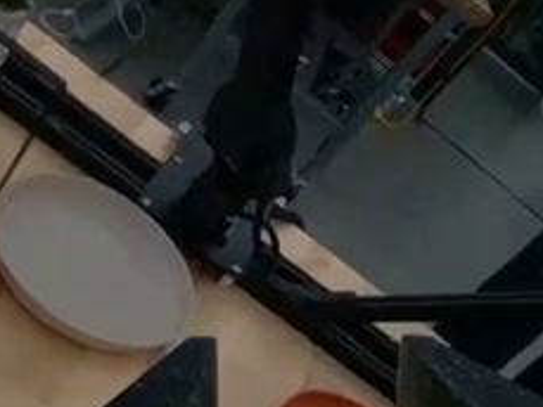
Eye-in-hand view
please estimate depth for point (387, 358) 80.7 centimetres.
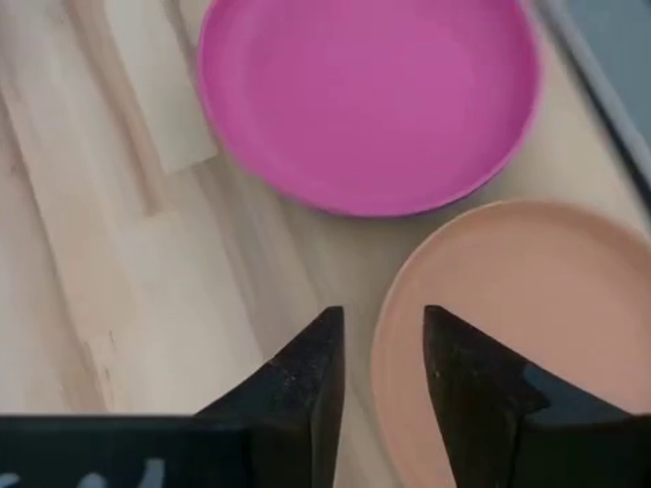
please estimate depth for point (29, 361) 30.7 centimetres.
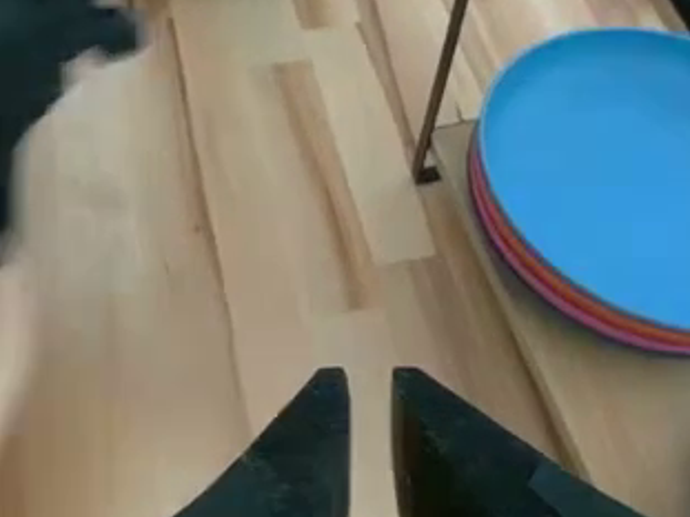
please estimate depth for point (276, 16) 55.2 centimetres.
